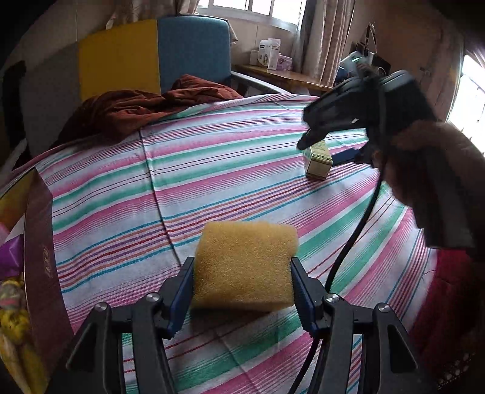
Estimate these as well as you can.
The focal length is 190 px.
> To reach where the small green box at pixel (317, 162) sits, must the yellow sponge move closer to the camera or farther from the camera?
farther
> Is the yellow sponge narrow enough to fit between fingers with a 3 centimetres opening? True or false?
False.
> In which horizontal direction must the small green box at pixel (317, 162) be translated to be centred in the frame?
left
